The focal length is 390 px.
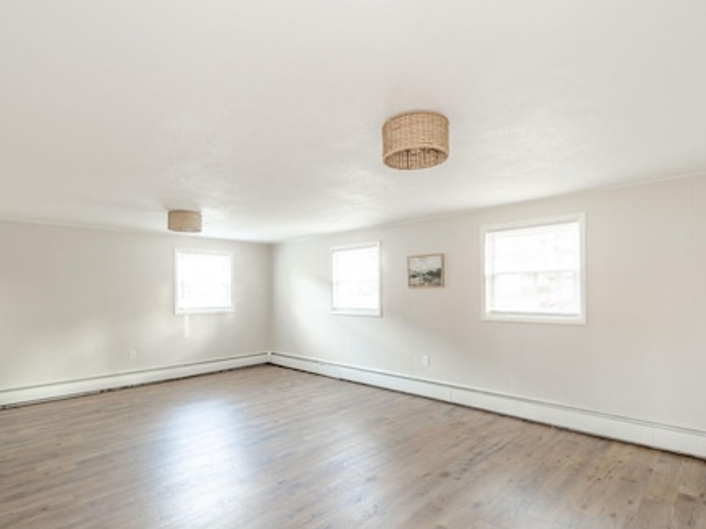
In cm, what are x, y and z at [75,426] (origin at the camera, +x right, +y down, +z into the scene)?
(-288, 170, 390)

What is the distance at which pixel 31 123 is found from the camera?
7.26ft

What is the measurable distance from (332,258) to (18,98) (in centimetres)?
477

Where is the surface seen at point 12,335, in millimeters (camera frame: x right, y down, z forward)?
(-4252, 895, 4706)

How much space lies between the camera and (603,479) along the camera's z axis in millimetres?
2918

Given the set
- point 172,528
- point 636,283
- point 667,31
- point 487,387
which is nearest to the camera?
point 667,31

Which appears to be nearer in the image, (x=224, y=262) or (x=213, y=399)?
(x=213, y=399)

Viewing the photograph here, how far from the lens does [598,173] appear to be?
3.42 m

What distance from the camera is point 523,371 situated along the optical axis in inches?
169

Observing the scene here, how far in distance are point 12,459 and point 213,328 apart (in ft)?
11.7

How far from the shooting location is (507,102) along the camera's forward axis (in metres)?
2.12

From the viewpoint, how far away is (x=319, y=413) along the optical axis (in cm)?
442

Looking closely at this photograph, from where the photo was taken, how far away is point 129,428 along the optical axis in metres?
3.88

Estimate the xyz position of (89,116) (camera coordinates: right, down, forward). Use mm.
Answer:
(-1459, -807, 2152)

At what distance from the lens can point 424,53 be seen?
1.67 m

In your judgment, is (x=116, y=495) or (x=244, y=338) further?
(x=244, y=338)

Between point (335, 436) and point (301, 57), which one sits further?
point (335, 436)

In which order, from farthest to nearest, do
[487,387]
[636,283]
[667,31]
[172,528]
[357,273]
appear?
[357,273] → [487,387] → [636,283] → [172,528] → [667,31]

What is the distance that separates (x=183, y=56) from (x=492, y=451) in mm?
3600

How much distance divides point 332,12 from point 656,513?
10.9 ft

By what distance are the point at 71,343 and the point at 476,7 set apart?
600 cm

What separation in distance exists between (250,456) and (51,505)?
1370 mm

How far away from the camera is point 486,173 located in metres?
3.34
